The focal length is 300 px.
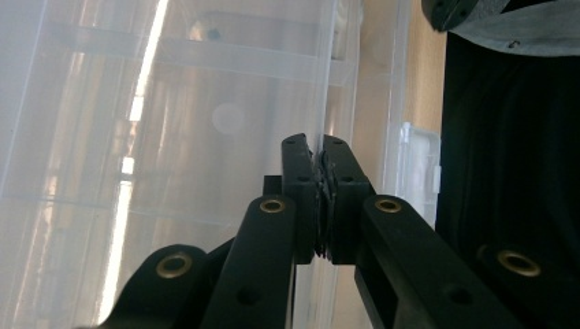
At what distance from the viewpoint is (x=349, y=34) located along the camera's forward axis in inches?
10.61

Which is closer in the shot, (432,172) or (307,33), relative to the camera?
(432,172)

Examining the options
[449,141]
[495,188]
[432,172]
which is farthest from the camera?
[449,141]

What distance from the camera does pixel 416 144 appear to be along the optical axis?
217mm

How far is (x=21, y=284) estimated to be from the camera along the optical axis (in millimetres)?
221

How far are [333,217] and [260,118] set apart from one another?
170mm

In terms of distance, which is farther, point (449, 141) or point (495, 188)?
point (449, 141)

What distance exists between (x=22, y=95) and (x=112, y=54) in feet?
0.245

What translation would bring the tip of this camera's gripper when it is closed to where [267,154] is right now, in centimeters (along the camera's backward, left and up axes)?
(-12.8, 2.8, 1.0)

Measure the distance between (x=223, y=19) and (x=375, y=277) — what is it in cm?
24.3

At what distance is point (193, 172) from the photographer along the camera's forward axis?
0.806 ft

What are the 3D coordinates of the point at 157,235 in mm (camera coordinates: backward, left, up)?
(-237, 106, -56)

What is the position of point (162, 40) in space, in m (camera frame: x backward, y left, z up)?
(-0.247, 0.107, 0.104)

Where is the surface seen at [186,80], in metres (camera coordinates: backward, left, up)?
(-0.247, 0.086, 0.070)

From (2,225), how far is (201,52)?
0.664 ft

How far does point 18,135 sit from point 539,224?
1.399ft

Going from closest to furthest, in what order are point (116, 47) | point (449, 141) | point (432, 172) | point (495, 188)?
point (432, 172) → point (116, 47) → point (495, 188) → point (449, 141)

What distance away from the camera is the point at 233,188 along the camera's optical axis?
0.800 ft

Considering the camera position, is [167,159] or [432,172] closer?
[432,172]

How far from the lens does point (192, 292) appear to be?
2.20 inches

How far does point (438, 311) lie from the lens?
47 millimetres

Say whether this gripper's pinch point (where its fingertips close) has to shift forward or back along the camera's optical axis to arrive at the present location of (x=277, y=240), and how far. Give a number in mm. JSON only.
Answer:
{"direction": "back", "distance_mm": 44}

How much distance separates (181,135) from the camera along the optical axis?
24.5cm

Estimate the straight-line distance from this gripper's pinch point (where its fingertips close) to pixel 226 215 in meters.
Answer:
0.152

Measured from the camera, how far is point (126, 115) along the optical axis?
0.788 ft

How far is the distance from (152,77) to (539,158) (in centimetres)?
33.8

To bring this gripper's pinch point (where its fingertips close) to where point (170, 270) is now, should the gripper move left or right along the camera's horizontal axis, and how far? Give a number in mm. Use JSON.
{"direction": "left", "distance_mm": 34}
